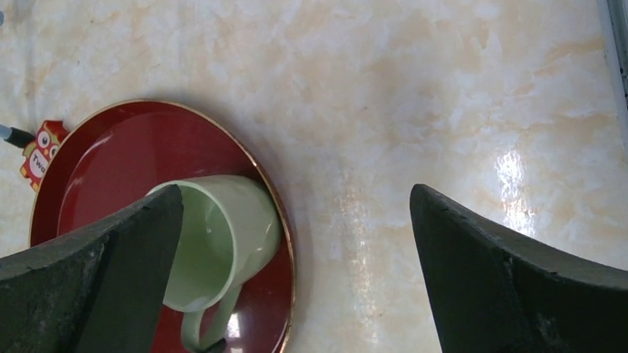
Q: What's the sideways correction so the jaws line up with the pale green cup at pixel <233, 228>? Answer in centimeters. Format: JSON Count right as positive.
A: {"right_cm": -4.5}
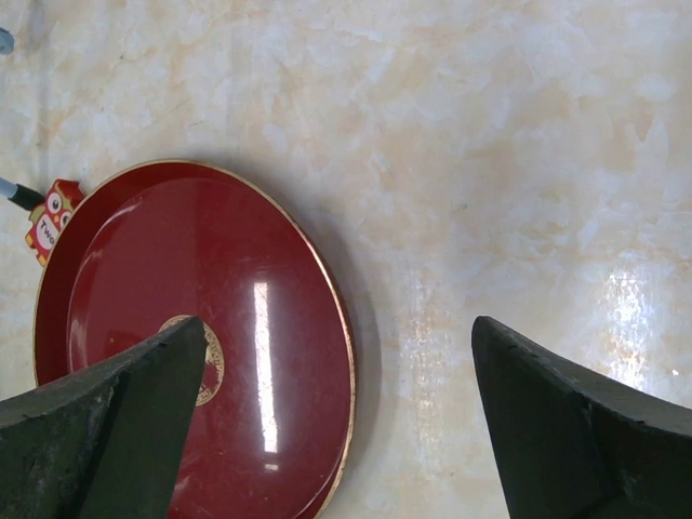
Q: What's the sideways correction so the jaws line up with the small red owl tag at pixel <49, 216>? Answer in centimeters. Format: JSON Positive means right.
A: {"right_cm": -25.6}
